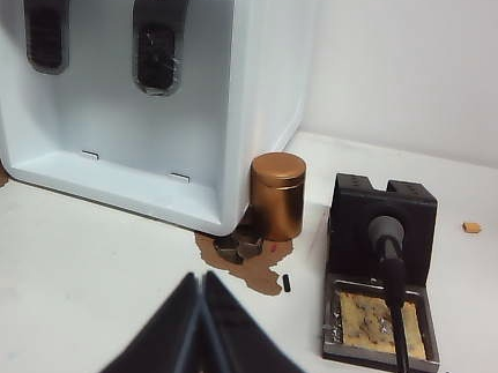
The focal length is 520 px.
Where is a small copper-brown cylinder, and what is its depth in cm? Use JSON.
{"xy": [277, 172], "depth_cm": 43.7}
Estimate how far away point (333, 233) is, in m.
0.406
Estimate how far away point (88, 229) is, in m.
0.468
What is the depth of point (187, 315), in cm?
8.4
